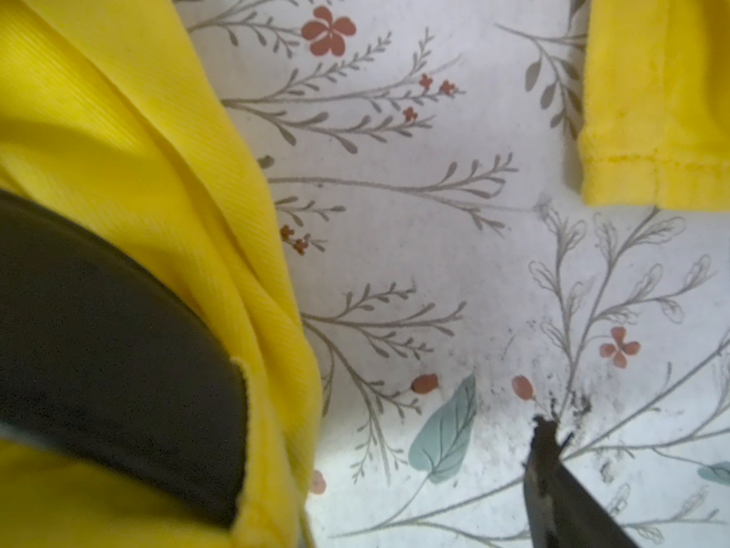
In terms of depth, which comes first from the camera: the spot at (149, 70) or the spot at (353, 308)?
the spot at (149, 70)
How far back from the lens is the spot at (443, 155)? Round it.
~12 centimeters
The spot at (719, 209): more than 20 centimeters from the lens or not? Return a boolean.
false
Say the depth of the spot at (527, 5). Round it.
~11 centimeters
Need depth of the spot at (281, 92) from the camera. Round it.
~12 centimeters
